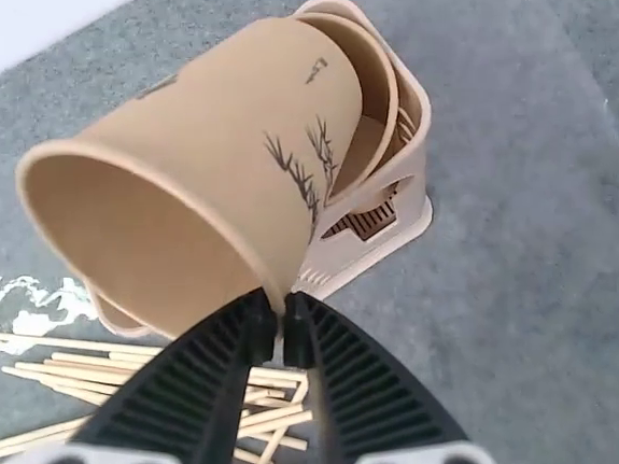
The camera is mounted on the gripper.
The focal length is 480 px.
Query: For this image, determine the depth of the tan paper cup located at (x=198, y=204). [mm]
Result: approx. 103 mm
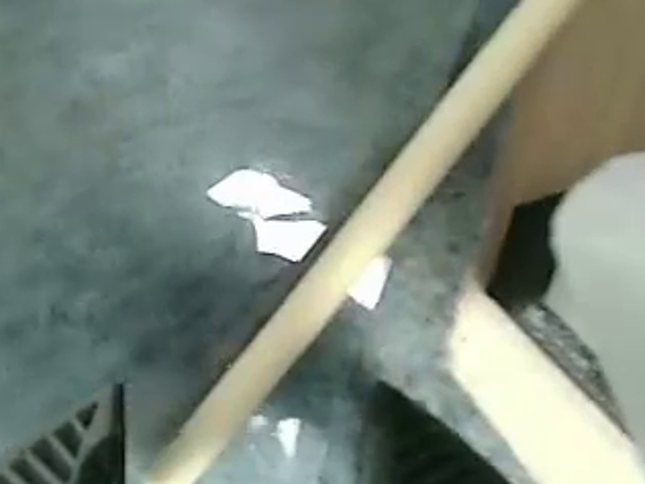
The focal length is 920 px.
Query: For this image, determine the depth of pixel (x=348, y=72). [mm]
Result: approx. 118 mm
